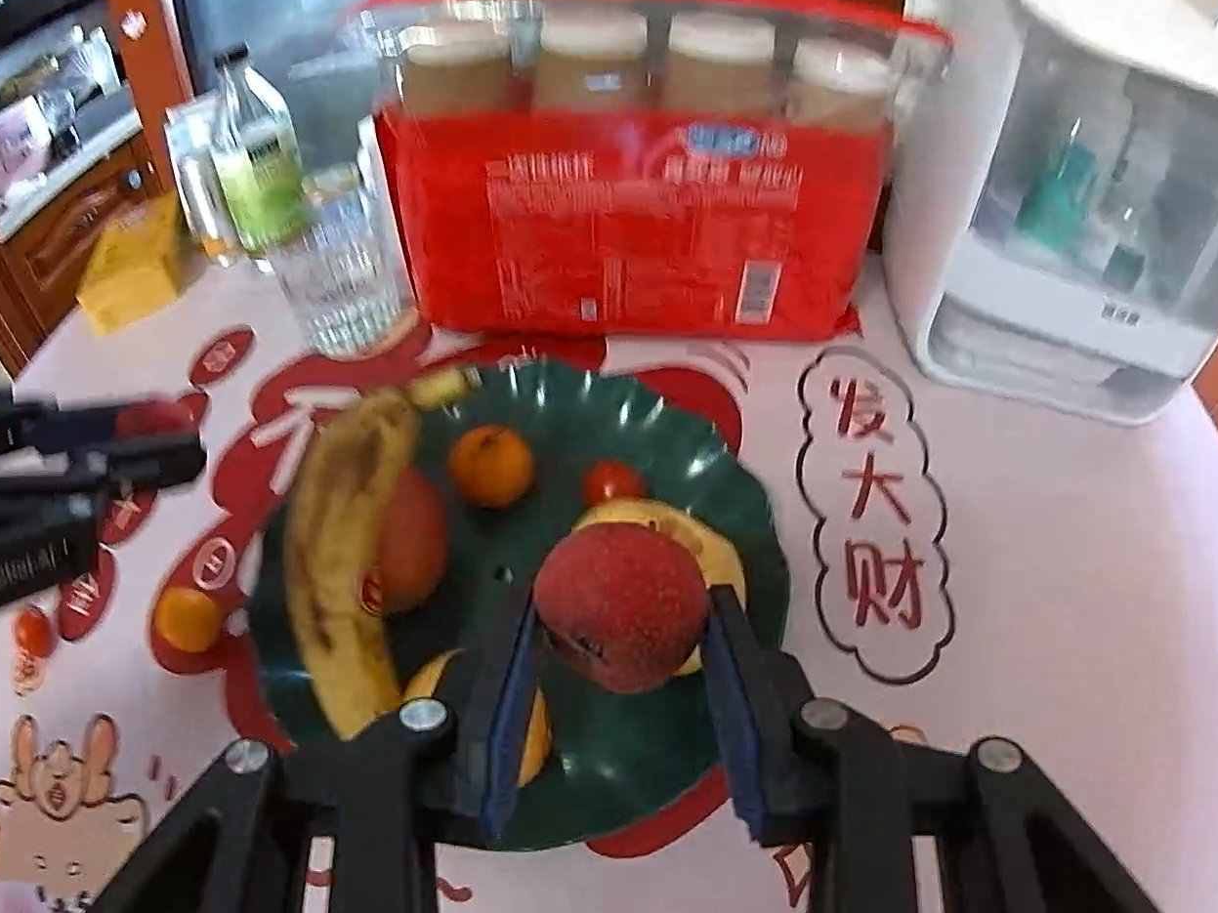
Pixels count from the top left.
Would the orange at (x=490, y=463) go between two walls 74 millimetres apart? yes
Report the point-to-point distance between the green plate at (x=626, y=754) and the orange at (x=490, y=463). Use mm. 138 millimetres
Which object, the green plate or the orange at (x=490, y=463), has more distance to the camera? the orange
